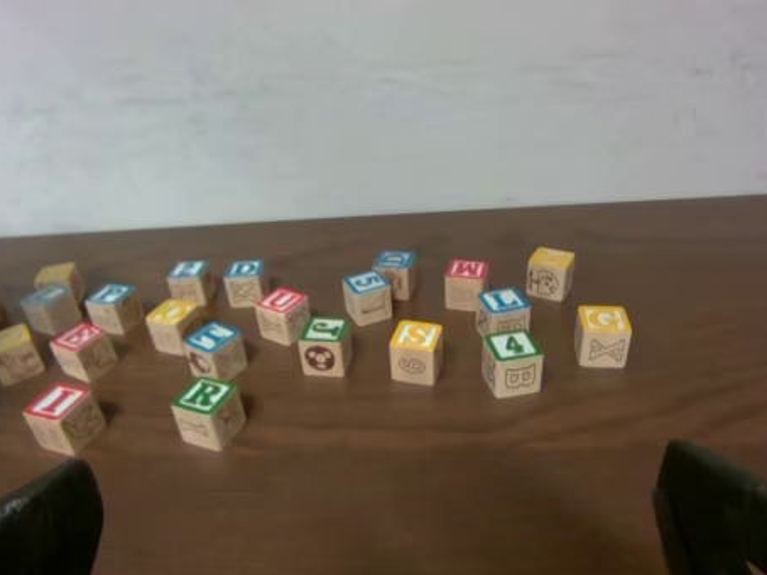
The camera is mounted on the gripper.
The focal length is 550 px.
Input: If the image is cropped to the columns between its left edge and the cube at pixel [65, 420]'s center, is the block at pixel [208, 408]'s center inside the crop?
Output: No
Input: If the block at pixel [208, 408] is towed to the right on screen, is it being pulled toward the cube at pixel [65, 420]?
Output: No
